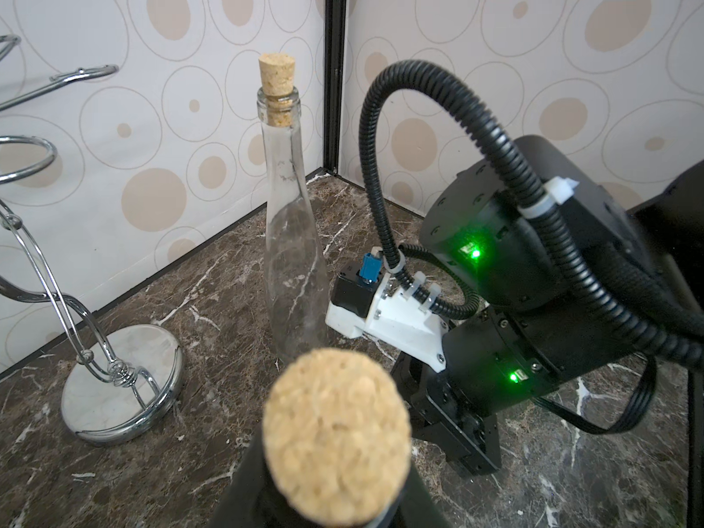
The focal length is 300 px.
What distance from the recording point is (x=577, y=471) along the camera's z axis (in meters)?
0.361

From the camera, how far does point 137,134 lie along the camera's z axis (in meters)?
0.398

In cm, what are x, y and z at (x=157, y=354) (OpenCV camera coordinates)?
(-26.3, 11.4, 37.4)

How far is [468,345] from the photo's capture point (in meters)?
0.204

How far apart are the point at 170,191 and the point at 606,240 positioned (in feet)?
1.808

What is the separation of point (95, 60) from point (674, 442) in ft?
2.679

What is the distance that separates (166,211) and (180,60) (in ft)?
0.723

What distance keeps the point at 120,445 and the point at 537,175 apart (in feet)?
1.511

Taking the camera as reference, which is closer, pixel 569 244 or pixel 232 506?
pixel 232 506

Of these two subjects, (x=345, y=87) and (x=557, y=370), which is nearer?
(x=557, y=370)

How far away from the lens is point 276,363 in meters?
0.403

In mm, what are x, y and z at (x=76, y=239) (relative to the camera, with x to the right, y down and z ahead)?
(-403, -33, 393)

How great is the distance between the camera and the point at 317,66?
0.616 metres

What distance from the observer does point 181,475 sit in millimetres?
312

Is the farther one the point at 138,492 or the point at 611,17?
the point at 611,17

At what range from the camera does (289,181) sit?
0.221m

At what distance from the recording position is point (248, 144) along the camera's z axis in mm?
566
